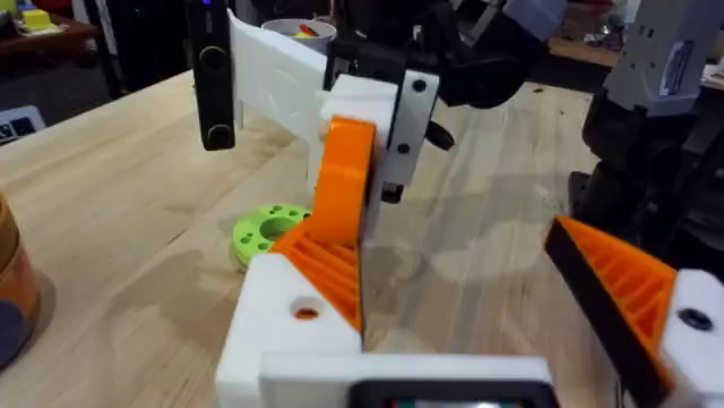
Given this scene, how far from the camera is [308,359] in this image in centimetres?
12.9

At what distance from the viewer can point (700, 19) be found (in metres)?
0.340

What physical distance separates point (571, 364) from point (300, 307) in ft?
0.949

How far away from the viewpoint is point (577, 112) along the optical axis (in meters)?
0.769

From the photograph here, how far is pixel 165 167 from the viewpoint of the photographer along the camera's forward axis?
0.521 meters

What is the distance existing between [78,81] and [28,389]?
11.156ft

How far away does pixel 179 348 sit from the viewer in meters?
0.316

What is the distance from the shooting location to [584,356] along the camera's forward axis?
0.338 meters

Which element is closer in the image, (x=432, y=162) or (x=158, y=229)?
(x=158, y=229)

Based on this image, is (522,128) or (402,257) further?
(522,128)

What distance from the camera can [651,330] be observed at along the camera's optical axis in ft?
0.464

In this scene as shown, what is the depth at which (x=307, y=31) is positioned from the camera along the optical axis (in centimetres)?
87.6

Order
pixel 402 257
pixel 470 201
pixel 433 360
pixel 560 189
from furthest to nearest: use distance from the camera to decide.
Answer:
pixel 560 189, pixel 470 201, pixel 402 257, pixel 433 360

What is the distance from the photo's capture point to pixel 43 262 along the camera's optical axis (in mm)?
378

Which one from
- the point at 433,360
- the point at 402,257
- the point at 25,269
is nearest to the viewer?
the point at 433,360

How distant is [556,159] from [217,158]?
48.3cm

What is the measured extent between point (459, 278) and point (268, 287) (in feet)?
0.963

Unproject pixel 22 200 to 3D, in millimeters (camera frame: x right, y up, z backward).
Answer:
(-367, 9, -449)

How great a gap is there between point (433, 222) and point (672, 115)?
24.5 centimetres

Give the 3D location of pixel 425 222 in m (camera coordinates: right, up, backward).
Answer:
(0.076, -0.016, -0.464)

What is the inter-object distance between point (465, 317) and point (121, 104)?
61.9cm

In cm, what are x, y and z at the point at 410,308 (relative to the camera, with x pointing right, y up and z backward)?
(4.5, -8.9, -36.5)

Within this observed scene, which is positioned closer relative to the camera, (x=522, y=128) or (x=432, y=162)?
(x=432, y=162)
